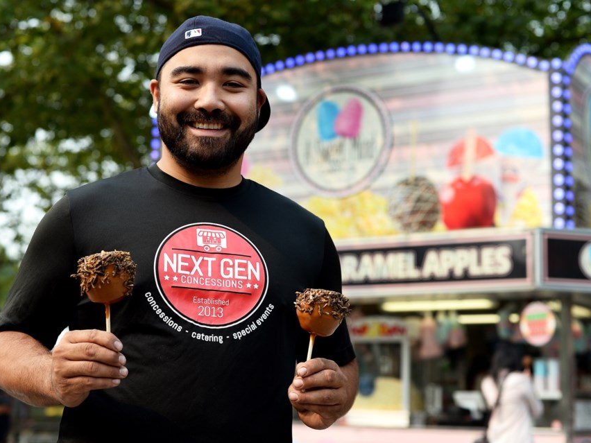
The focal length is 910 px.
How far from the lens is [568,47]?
56.1 feet

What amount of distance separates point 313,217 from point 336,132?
33.0ft

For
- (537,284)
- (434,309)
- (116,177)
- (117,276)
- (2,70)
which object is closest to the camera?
(117,276)

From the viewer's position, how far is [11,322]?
7.69 ft

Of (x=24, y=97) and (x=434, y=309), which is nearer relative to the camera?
(x=434, y=309)

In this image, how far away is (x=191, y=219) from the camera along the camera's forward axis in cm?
250

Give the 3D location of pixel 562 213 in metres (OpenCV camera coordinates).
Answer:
(3.24, -0.09, 11.00)

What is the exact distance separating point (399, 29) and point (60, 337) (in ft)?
45.3

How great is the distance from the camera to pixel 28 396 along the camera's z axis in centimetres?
227

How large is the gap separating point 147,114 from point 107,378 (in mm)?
15127

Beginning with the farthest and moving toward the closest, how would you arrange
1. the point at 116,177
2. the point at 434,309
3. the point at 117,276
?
the point at 434,309 → the point at 116,177 → the point at 117,276

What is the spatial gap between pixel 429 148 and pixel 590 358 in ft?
11.7

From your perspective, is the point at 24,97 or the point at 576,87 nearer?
the point at 576,87

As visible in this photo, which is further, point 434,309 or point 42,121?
point 42,121

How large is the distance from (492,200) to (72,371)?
984 cm

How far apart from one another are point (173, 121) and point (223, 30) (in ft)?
0.97

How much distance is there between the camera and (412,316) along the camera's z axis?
1235 cm

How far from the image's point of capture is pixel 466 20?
1547cm

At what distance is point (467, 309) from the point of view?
39.1ft

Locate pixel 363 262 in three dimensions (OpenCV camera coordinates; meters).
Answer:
(0.88, 0.53, 11.72)

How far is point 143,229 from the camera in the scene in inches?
96.1

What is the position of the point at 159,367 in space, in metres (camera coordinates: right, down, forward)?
(-0.35, 0.37, 2.33)

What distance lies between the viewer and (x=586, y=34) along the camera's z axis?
16562 millimetres
